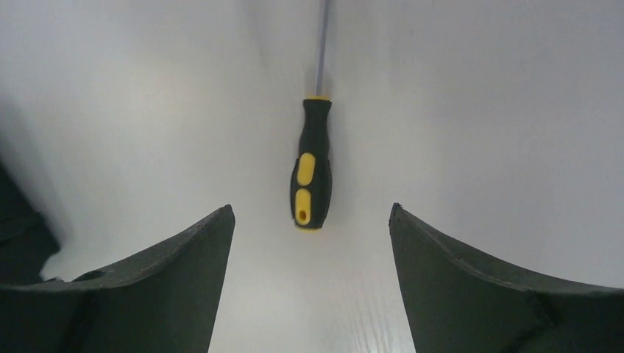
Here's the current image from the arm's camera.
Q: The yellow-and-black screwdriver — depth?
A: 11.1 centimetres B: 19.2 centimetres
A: B: 19.2 centimetres
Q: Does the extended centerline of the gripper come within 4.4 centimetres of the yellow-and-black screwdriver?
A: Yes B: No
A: A: Yes
